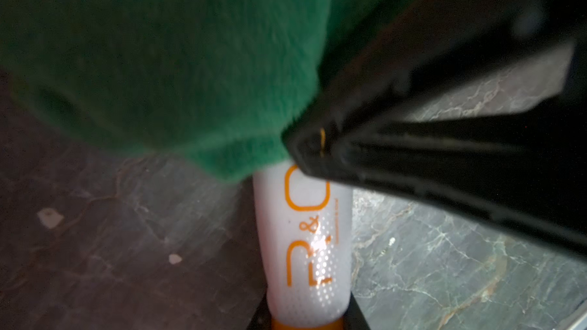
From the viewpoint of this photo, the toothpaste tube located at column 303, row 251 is 6.6 centimetres away.
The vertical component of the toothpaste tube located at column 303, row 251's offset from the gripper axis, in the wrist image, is 3.9 centimetres up.
